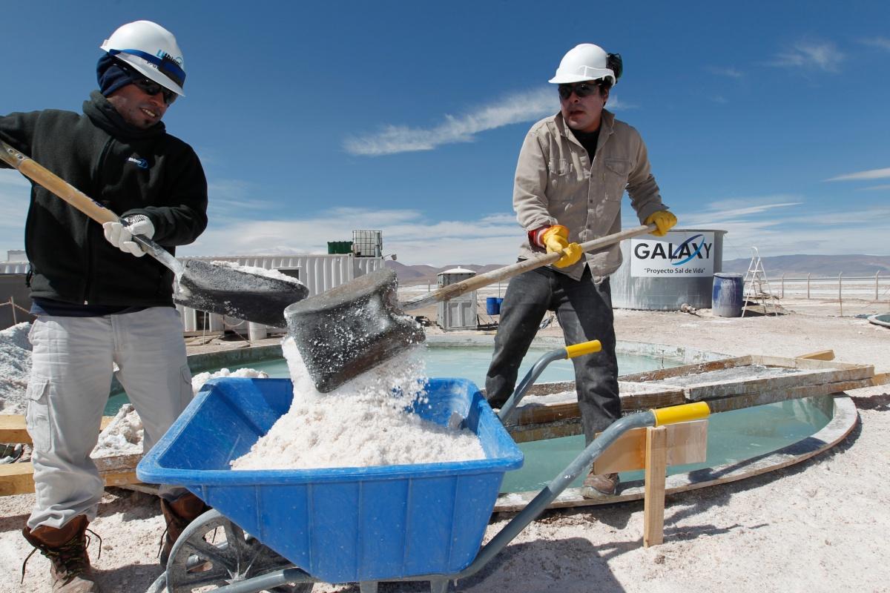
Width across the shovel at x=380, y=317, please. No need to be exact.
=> 0.2 m
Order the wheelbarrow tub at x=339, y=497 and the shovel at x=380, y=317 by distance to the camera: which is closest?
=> the wheelbarrow tub
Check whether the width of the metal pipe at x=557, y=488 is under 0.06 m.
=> yes
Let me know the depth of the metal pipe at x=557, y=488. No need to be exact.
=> 1.5 m
